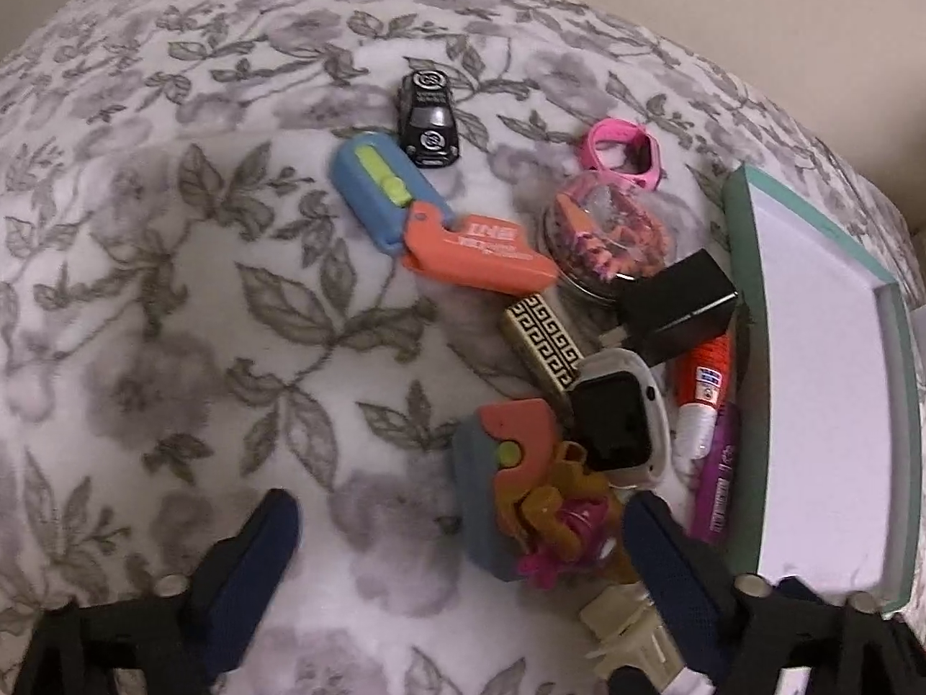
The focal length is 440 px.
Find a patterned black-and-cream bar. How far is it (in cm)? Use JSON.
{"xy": [543, 341], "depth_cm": 19.0}
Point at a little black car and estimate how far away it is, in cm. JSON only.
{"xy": [428, 118], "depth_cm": 20.9}
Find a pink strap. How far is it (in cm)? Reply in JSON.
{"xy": [622, 158], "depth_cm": 25.3}
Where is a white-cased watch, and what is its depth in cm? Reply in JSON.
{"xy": [618, 417], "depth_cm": 16.2}
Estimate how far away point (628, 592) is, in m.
0.172
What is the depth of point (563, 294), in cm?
21.4
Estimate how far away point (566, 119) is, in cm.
25.4
